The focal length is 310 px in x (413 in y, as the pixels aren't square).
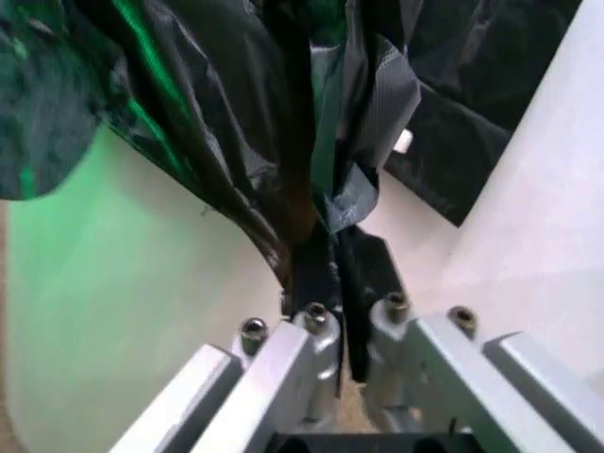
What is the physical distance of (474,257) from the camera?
0.488m

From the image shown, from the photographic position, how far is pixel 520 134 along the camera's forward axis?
444 mm

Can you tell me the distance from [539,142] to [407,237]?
0.690ft

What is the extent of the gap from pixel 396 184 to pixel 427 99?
0.111 m

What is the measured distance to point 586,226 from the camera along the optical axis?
42.6 centimetres

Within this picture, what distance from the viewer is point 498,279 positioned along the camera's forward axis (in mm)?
478

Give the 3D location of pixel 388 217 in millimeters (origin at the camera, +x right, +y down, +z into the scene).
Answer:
(154, -12, 534)

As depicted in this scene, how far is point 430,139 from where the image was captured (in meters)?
0.461

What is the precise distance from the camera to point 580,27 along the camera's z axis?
1.326 ft

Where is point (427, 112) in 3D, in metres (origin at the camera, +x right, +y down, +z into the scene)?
(0.193, -0.129, 0.460)

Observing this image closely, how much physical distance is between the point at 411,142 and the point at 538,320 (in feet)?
0.921

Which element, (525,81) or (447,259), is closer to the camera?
(525,81)

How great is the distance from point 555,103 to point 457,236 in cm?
18.7

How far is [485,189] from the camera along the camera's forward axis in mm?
471

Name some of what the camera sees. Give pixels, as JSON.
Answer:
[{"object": "garbage bag", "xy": [189, 94]}, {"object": "trash bin", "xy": [113, 284]}]

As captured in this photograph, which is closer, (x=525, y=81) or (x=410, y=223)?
(x=525, y=81)

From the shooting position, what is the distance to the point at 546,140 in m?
0.433
